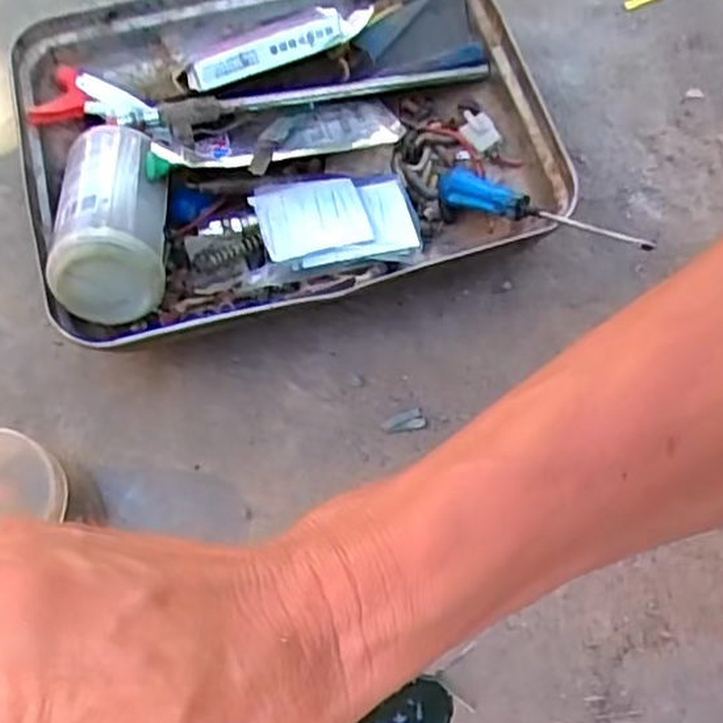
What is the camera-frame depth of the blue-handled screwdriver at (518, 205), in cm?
52.1
